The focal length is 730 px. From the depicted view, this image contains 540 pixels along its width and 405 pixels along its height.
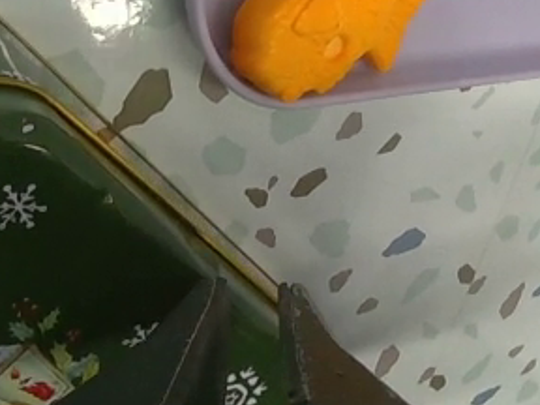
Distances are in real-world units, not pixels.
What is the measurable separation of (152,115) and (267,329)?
2.73 inches

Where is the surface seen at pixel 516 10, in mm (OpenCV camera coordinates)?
(82, -64, 238)

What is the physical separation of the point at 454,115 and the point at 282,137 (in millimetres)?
70

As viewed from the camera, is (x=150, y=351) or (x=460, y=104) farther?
(x=460, y=104)

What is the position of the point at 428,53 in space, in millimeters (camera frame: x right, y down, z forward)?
(51, -48, 230)

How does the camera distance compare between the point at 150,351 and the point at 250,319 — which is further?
the point at 250,319

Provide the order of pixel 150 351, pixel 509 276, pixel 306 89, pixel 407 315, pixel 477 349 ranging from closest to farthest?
pixel 150 351
pixel 306 89
pixel 407 315
pixel 509 276
pixel 477 349

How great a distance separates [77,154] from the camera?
126 mm

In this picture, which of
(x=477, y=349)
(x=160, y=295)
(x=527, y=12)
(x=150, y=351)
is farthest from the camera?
(x=477, y=349)

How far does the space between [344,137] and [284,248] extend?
0.144 feet

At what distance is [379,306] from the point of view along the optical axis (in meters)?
0.295

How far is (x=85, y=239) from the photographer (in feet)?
0.433

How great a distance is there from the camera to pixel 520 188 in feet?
0.981

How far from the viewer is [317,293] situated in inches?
10.73

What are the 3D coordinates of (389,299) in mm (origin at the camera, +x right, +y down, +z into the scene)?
(48, 39, 297)

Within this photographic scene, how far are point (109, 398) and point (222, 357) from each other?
1.77 inches

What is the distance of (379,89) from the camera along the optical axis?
0.213 metres

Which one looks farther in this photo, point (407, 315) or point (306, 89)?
point (407, 315)

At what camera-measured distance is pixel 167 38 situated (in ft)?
0.620

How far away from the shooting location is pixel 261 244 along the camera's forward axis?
245mm

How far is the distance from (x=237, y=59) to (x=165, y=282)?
0.065m

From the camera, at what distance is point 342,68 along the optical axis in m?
0.196
